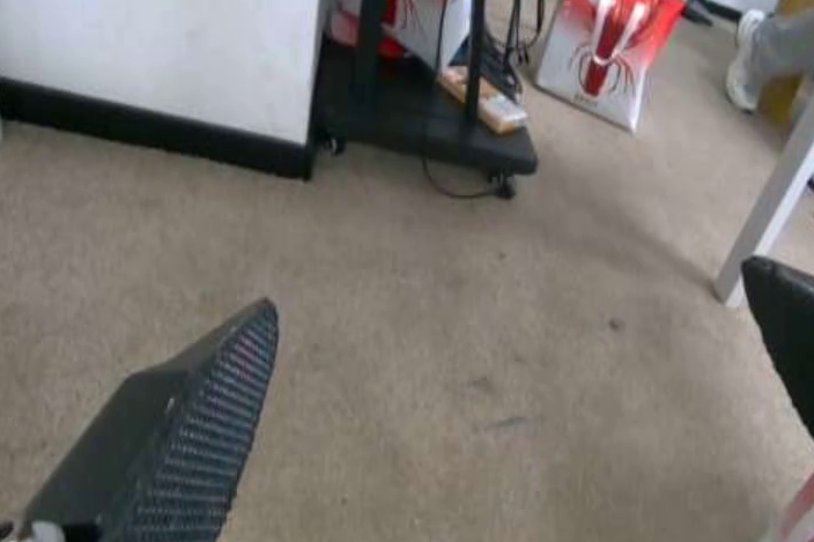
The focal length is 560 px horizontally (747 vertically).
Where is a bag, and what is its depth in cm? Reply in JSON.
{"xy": [619, 8], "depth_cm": 134.0}
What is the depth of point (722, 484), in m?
0.723
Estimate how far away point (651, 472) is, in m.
0.700
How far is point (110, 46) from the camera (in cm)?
76.3
